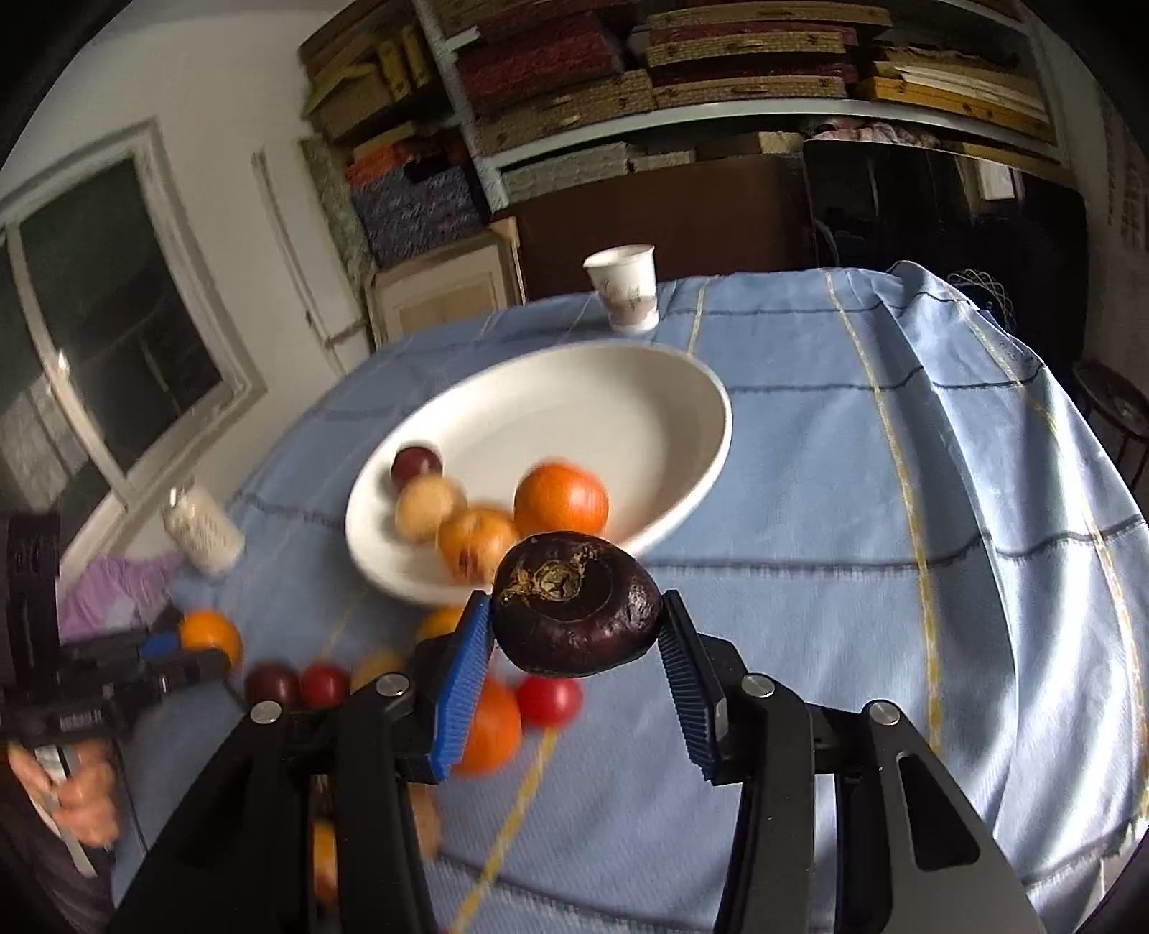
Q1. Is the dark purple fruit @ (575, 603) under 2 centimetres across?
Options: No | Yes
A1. No

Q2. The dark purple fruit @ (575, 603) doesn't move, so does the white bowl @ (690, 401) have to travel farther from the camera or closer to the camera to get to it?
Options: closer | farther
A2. closer

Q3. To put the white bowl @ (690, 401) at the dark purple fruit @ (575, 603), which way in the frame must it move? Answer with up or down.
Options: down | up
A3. down

